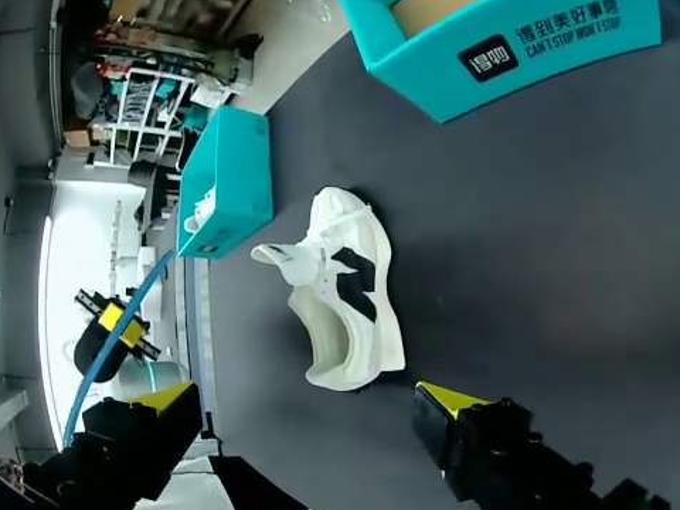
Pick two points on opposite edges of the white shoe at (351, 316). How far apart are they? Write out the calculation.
True size ≈ 21.2 cm
Opposite edges: (310, 226), (378, 375)
Apparent size = √((378 − 310)² + (375 − 226)²) = 164 px
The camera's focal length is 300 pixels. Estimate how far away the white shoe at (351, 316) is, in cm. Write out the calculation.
Depth = focal length × true size ÷ apparent size = 300 × 21.2 ÷ 164 = 38.8 cm
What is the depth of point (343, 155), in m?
0.47
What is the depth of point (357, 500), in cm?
41.1
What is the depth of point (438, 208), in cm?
33.3
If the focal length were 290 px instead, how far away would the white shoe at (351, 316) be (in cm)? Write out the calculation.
Depth = focal length × true size ÷ apparent size = 290 × 21.2 ÷ 164 = 37.5 cm
